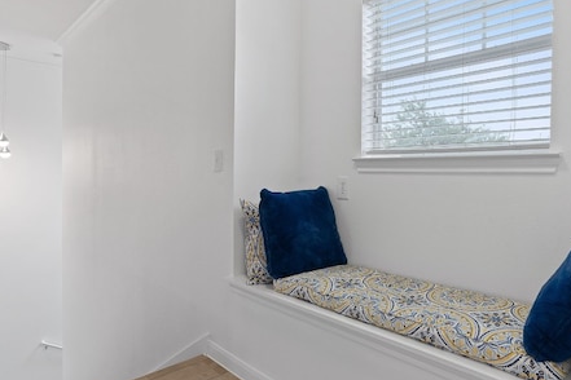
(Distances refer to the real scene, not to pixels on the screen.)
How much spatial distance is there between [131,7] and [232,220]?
2068 millimetres

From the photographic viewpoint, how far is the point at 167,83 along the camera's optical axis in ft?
9.07

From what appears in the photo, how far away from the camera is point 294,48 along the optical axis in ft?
8.12

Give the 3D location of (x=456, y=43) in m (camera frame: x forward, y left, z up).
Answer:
(1.76, -0.78, 0.67)

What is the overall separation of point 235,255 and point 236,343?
47 cm

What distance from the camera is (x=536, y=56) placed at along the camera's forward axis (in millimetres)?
1510

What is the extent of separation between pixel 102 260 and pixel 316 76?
8.51 feet

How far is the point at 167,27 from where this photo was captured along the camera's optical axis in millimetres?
2768

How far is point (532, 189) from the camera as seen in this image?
4.90 feet

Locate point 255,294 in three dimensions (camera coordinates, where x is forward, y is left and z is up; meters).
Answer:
(2.03, 0.14, -0.52)

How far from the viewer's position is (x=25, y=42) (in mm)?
4829

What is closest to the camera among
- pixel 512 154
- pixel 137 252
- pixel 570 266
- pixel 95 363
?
pixel 570 266

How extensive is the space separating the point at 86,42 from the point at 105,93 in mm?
791

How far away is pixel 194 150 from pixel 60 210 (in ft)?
13.9

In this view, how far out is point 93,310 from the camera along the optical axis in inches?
151

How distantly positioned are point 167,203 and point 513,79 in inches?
85.4

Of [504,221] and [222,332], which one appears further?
[222,332]

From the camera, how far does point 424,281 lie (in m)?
1.85

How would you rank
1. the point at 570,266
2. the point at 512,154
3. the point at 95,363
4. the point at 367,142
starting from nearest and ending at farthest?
1. the point at 570,266
2. the point at 512,154
3. the point at 367,142
4. the point at 95,363

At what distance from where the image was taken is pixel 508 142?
160 centimetres

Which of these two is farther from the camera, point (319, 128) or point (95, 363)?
point (95, 363)

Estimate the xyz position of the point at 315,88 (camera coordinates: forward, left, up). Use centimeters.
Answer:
(240, -19, 61)

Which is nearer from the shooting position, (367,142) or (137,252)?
(367,142)
